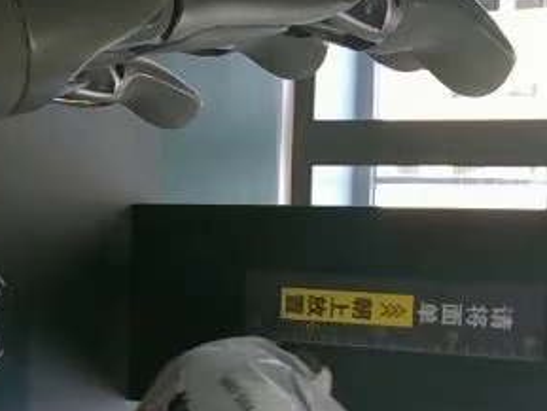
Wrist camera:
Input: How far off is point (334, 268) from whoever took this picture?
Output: ~56.4 cm
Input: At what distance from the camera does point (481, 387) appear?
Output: ~52.2 cm
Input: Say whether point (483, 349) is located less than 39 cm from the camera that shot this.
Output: nope
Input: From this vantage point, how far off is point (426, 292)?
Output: ~53.9 cm
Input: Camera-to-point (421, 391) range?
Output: ~53.7 cm
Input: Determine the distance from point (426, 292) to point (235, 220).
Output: ~14.8 cm
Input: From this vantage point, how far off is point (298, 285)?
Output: ~57.4 cm
